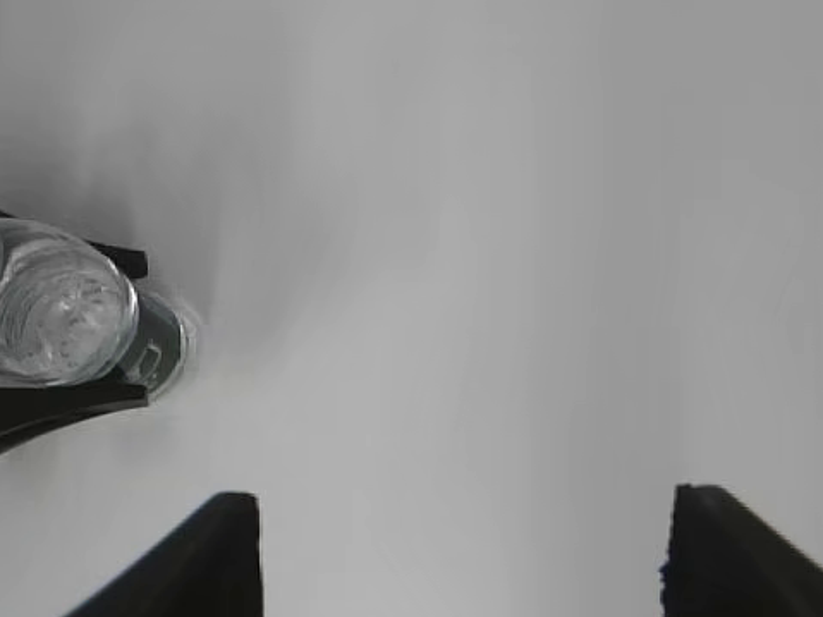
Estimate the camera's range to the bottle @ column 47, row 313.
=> 0.305 m.
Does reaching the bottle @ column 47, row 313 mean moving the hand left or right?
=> Left.
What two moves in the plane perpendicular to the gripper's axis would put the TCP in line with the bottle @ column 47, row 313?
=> 0.149 m left, 0.033 m down.
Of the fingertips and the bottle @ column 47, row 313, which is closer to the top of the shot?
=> The bottle @ column 47, row 313.
